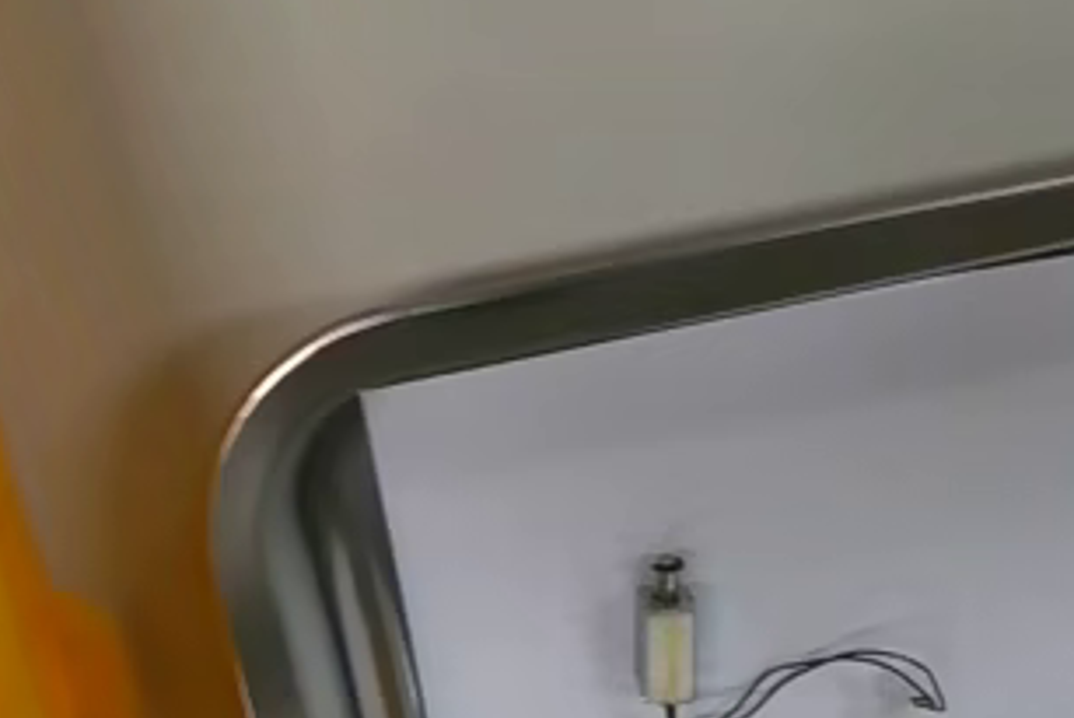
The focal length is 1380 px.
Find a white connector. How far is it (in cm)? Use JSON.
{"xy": [666, 604], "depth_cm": 27.0}
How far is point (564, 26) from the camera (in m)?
0.249
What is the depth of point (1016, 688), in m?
0.294
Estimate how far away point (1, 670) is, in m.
0.187
